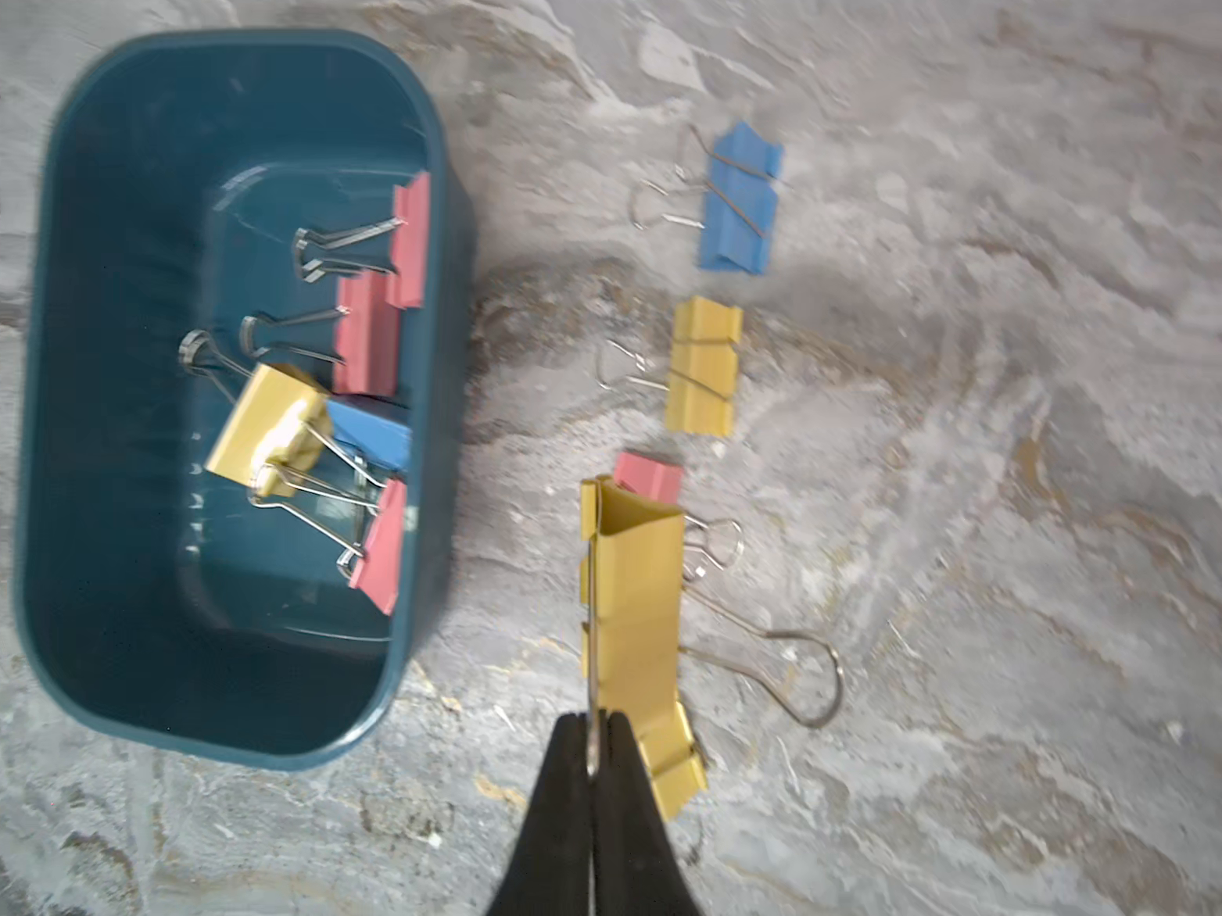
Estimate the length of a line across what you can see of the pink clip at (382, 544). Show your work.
Physical size ≈ 5.0 cm
Edges: (371, 597), (397, 480)
Apparent size = √((397 − 371)² + (597 − 480)²) = 120 px
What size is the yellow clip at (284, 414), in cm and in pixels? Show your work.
Physical size ≈ 5.2 cm
Edges: (249, 486), (305, 373)
Apparent size = √((305 − 249)² + (486 − 373)²) = 126 px
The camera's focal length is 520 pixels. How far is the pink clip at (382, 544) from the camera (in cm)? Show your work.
Depth = focal length × physical size ÷ apparent size = 520 × 5.0 ÷ 120 = 21.7 cm
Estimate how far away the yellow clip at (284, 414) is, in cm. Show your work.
Depth = focal length × physical size ÷ apparent size = 520 × 5.2 ÷ 126 = 21.5 cm
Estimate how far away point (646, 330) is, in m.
0.234
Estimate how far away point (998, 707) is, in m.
0.213
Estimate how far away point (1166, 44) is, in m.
0.204
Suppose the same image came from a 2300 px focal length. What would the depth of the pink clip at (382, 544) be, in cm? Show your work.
Depth = focal length × physical size ÷ apparent size = 2300 × 5.0 ÷ 120 = 95.8 cm
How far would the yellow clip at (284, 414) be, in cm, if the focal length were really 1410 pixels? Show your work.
Depth = focal length × physical size ÷ apparent size = 1410 × 5.2 ÷ 126 = 58.2 cm
